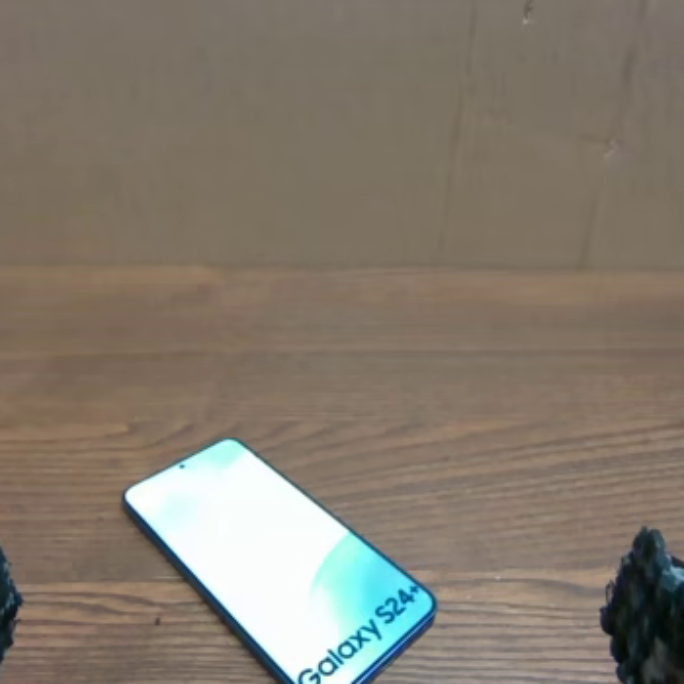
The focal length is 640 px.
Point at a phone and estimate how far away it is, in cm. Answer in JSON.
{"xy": [315, 598], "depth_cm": 27.7}
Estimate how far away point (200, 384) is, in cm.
43.4
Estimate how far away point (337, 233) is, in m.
0.599
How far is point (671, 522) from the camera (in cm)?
33.5
